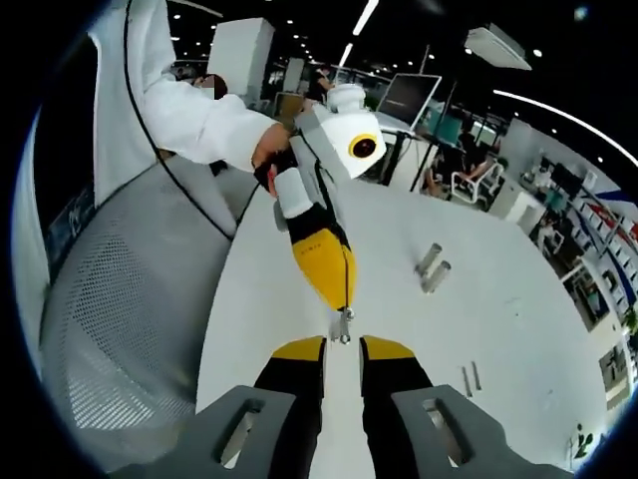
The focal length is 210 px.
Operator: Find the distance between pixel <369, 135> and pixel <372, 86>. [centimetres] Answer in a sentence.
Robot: It's about 511.6 cm.
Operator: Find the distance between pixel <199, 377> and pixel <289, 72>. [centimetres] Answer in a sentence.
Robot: It's about 548.8 cm.
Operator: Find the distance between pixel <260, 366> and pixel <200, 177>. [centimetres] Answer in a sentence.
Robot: It's about 28.2 cm.
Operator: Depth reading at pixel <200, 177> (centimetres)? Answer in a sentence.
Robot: That's 27.2 cm.
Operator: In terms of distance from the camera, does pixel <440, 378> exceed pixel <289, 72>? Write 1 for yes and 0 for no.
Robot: 0
